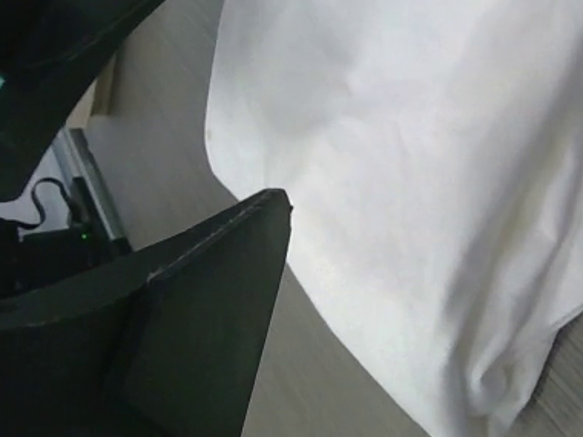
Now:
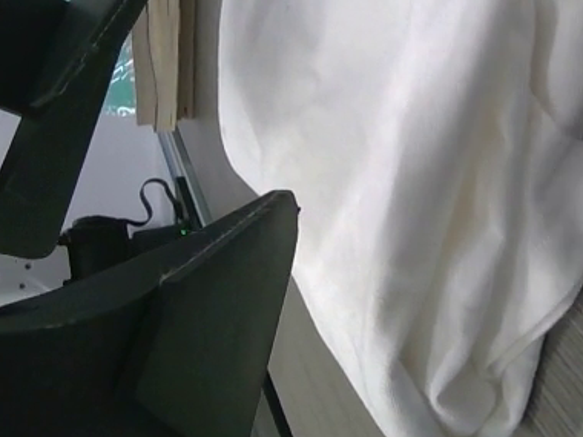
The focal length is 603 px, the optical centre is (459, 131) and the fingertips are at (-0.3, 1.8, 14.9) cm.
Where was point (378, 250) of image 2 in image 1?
[442, 247]
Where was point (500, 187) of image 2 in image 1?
[558, 198]
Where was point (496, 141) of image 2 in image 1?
[555, 159]
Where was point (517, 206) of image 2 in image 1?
[570, 214]
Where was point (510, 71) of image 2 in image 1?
[578, 103]
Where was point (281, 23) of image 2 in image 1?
[306, 38]
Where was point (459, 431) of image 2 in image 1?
[479, 411]
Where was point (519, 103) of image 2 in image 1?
[581, 129]
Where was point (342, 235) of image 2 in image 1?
[381, 235]
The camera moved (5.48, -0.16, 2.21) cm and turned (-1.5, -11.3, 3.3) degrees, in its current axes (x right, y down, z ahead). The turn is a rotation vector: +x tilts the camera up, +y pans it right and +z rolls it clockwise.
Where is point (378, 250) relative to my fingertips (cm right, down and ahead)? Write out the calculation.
Same point in image 1: (442, 247)
Lens distortion: small
Without the rotation = (442, 247) rotated by (1.5, 11.3, -3.3) degrees = (568, 230)
Parallax in x = 568 - 378 = 190 px
Pixels from centre = 568 - 459 = 109 px
Depth = (focal length * move right - pixels from centre * move ahead) / parallax = (603 * 5.48 - 109 * 2.21) / 190 = (3304.44 - 240.89) / 190 = 3063.55 / 190 = 16.1 cm
Right of the camera = (x - centre x) * depth / focal length = (378 - 459) * 16.1 / 603 = -2.2 cm
Down from the camera = (y - centre y) * depth / focal length = (250 - 131) * 16.1 / 603 = 3.2 cm
Offset = (right, down, depth) - fingertips = (-2.2, 3.2, 16.1) - (-0.3, 1.8, 14.9) = (-1.9, 1.4, 1.2) cm
Between the fingers? no
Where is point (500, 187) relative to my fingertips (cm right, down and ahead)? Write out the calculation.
Same point in image 1: (558, 198)
Lens distortion: small
Without the rotation = (558, 198) rotated by (1.5, 11.3, -3.3) degrees = (689, 176)
Parallax in x = 689 - 500 = 189 px
Pixels from centre = 689 - 459 = 230 px
Depth = (focal length * move right - pixels from centre * move ahead) / parallax = (603 * 5.48 - 230 * 2.21) / 189 = (3304.44 - 508.3) / 189 = 2796.14 / 189 = 14.8 cm
Right of the camera = (x - centre x) * depth / focal length = (500 - 459) * 14.8 / 603 = 1.0 cm
Down from the camera = (y - centre y) * depth / focal length = (187 - 131) * 14.8 / 603 = 1.4 cm
Offset = (right, down, depth) - fingertips = (1.0, 1.4, 14.8) - (-0.3, 1.8, 14.9) = (1.3, -0.4, -0.1) cm
Between the fingers? yes
